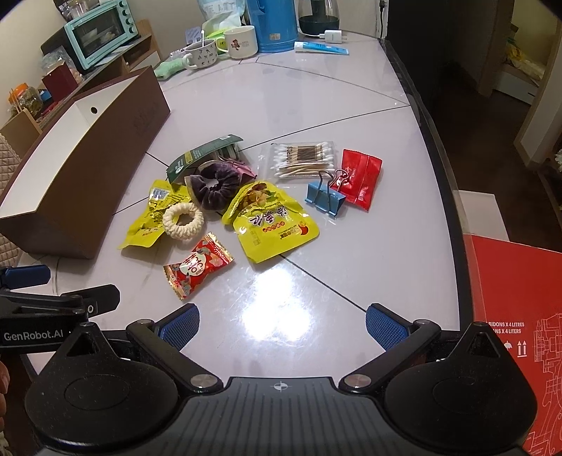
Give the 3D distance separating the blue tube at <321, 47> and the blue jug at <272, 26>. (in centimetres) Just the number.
14.0
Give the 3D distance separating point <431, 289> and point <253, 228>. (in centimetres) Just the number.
19.7
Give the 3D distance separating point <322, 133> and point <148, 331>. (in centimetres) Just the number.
36.2
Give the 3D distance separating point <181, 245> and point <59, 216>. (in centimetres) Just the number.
16.4
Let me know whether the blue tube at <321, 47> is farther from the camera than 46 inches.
no
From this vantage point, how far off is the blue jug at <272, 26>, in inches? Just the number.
19.5
